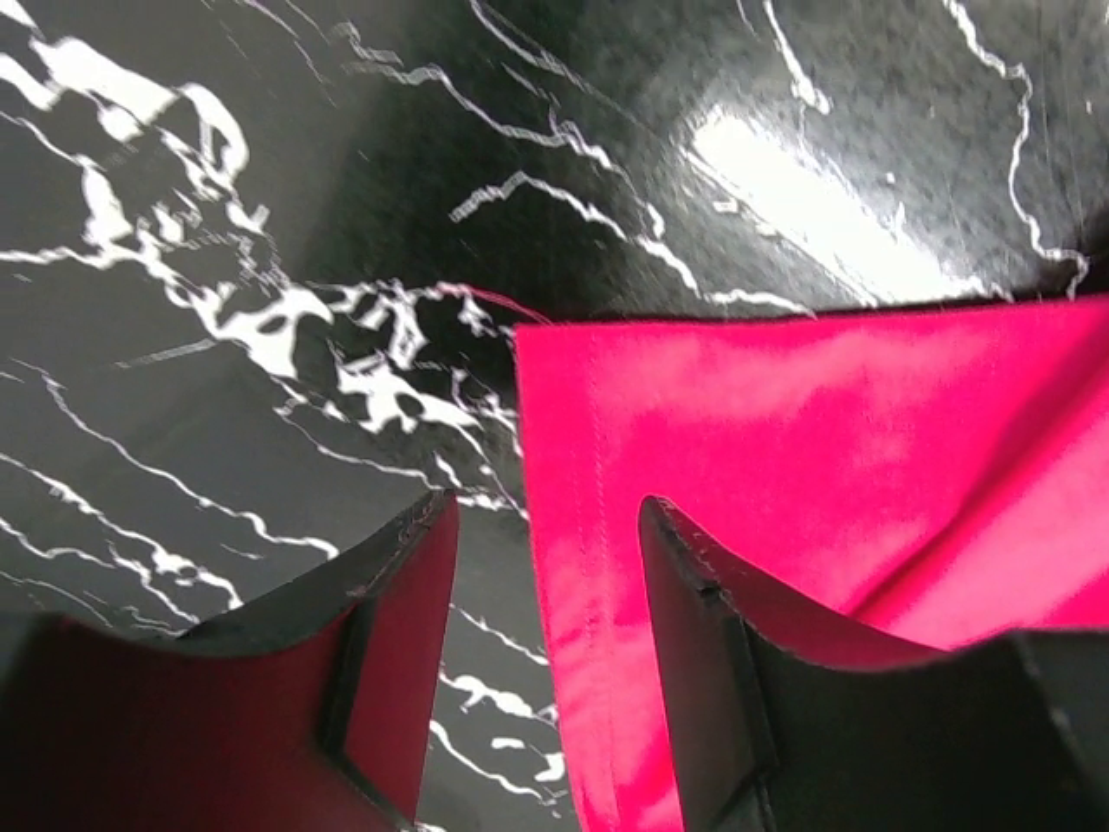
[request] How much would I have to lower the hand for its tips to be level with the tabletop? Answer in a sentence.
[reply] The drop is 4.8cm.
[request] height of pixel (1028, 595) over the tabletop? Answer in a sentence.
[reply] It's 1.9cm up.
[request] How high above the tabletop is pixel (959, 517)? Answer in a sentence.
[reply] Its height is 1.6cm.
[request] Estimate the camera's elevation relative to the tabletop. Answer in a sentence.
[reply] The camera is at 17.6cm.
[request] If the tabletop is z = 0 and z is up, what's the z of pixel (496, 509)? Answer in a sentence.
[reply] Its height is 0.0cm.
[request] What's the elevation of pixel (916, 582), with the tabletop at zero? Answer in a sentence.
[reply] Its height is 1.8cm.
